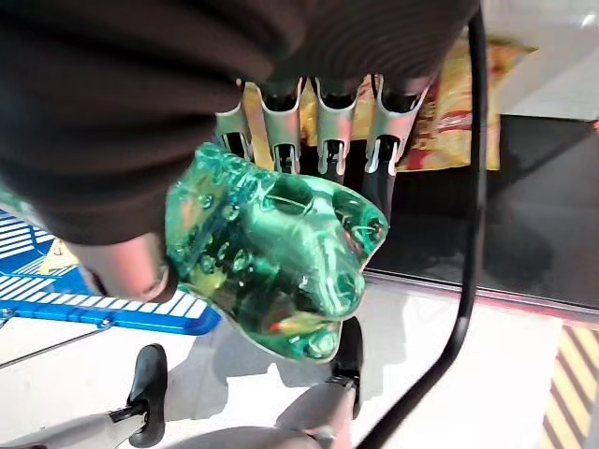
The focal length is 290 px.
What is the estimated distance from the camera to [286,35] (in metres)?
0.058

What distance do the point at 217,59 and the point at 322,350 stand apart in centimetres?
9.2

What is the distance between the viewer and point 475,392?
0.566 m

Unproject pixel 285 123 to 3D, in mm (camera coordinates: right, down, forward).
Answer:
(0, -55, 141)

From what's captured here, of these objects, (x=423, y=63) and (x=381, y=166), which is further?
(x=381, y=166)

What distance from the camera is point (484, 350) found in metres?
0.582

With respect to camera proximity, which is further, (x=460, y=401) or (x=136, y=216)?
(x=460, y=401)

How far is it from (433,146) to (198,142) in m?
0.440

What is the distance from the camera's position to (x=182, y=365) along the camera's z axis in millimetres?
687

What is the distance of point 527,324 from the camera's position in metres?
0.583

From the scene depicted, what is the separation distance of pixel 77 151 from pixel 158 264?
0.142 ft

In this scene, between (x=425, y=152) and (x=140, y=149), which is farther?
(x=425, y=152)

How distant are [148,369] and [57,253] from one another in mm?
346

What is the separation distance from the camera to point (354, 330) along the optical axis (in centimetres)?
62.9

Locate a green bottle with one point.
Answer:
[277, 253]

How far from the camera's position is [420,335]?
2.038 ft

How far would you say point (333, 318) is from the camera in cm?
9.9

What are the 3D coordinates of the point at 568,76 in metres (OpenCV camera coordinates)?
(0.364, -0.209, 0.373)
